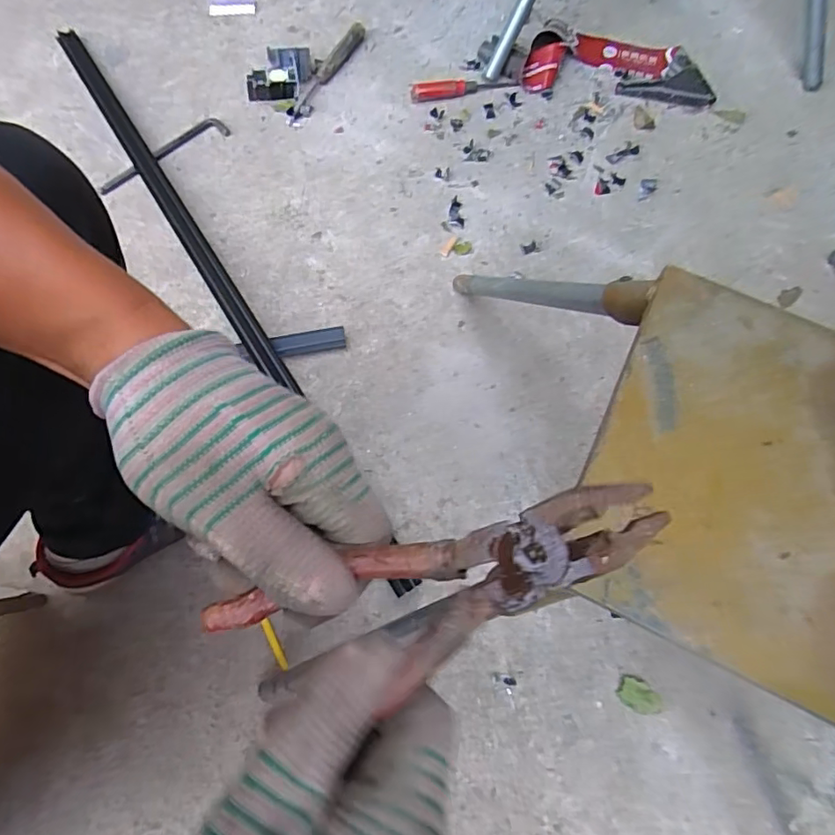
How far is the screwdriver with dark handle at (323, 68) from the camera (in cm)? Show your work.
Edges: (363, 25), (289, 120)
Physical size ≈ 19.9 cm
Size in pixels = √((363 - 289)² + (120 - 25)²) = 120 px
Focal length ≈ 550 px
Depth = focal length × physical size / size in pixels = 550 × 19.9 / 120 = 91.2 cm
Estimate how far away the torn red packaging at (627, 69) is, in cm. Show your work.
Edges: (520, 75), (715, 95)
Physical size ≈ 32.6 cm
Size in pixels = √((715 - 520)² + (95 - 75)²) = 196 px
Depth = focal length × physical size / size in pixels = 550 × 32.6 / 196 = 91.5 cm
